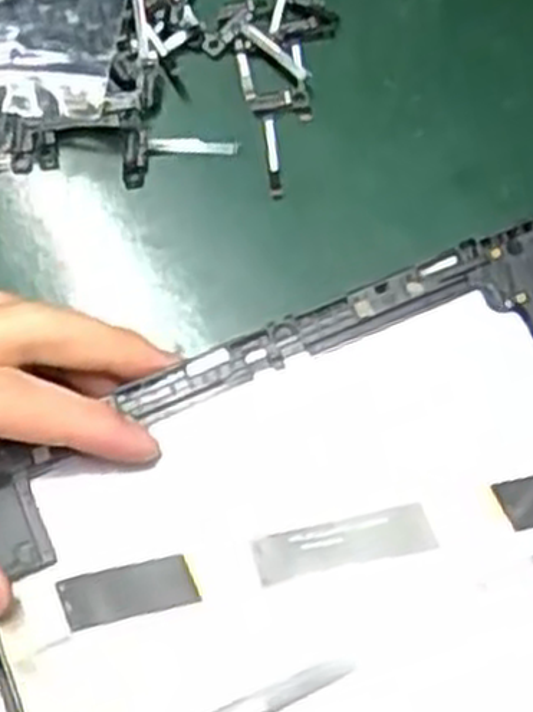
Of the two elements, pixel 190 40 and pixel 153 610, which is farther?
pixel 190 40

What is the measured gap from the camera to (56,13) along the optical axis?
34.9 cm

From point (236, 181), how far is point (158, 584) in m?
0.131

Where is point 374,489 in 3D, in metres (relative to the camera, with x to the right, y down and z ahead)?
(0.028, 0.034, 0.279)

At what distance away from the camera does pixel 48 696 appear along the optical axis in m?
0.264

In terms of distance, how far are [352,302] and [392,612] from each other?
8.2cm

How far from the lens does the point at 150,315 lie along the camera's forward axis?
332 mm

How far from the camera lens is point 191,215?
13.27 inches

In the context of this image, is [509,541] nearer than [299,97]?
Yes

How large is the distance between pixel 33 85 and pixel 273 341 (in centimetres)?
11.1

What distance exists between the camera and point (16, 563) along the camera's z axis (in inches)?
10.78

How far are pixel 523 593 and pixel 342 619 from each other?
46 mm

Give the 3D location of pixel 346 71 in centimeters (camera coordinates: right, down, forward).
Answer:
(2.6, -9.4, 34.8)

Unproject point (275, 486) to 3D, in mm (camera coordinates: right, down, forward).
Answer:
(2, 34, 280)

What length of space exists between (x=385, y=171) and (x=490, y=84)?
0.049 meters

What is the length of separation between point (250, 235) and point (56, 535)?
0.112 meters

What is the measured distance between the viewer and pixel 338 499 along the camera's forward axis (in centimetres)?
27.8

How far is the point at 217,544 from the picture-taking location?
27.5cm

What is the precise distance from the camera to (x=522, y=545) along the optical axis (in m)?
0.274

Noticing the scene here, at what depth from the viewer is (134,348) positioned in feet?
0.966
